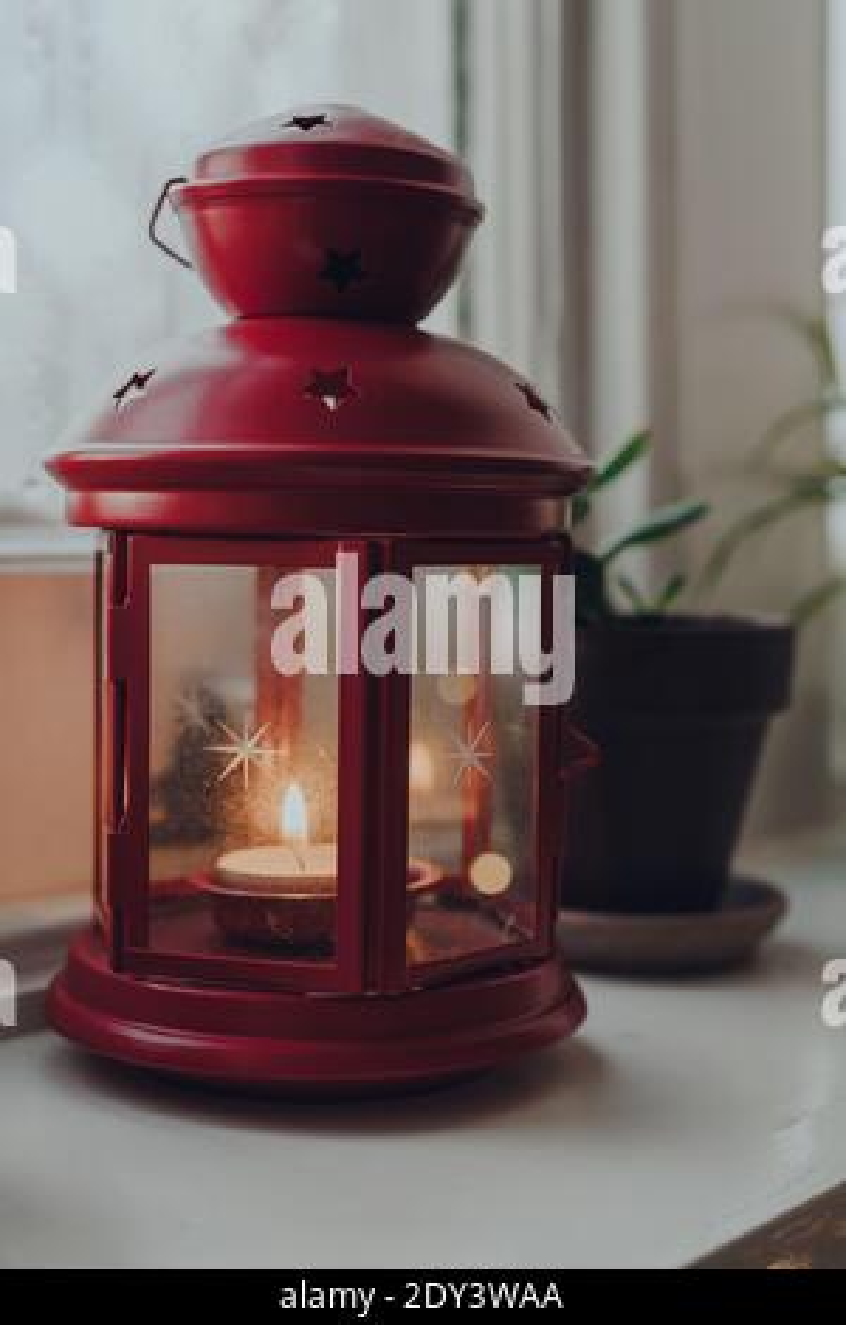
Which sits in front relative to the camera, the red lantern at (339,768) or the black flower pot at (669,756)?
=> The red lantern
Which sits in front relative to the camera, the lantern base at (314,1027) or the pot saucer at (675,934)?
=> The lantern base
Which object is physically larger, the red lantern at (339,768) or the lantern dome lid at (314,421)?
=> The red lantern
Can you estimate how wide the lit candle at (289,886) actually is in meters?
=> 0.036 m
